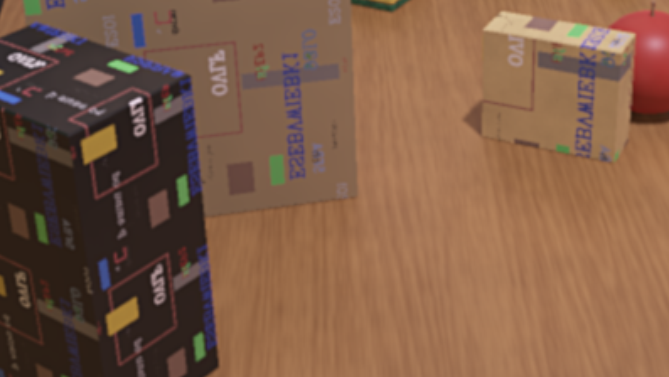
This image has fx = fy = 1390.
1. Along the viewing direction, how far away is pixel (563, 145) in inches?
33.3
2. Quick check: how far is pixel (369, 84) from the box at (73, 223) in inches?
15.4
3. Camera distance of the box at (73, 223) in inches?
22.9
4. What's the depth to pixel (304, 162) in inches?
31.4
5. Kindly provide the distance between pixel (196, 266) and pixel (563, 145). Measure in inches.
11.5
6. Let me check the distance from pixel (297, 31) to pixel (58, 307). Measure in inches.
8.5
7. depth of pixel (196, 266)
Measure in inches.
25.4
